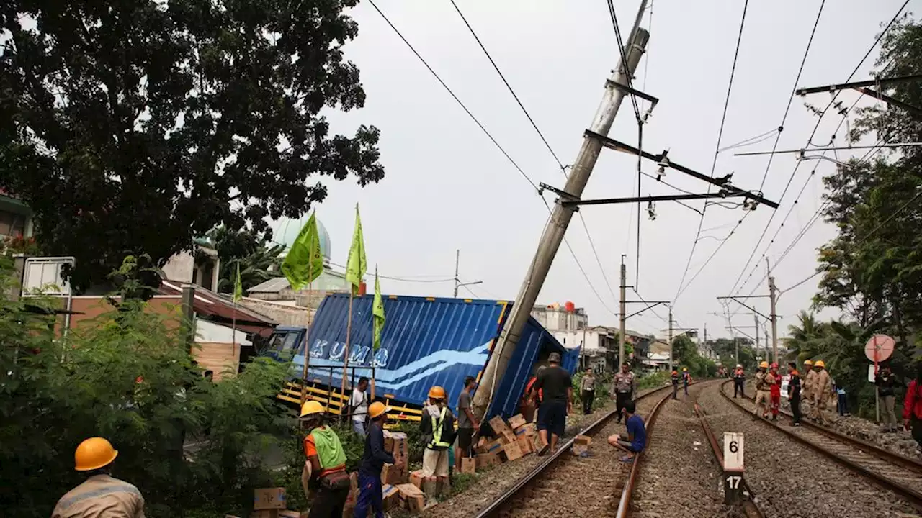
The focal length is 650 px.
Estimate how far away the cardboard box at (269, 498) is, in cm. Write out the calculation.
Edges: (253, 498), (285, 498)
True size: about 34.3 cm
Apparent size = 285 - 253 = 32 px
Depth = focal length * true size / apparent size = 650 * 34.3 / 32 = 696.7 cm
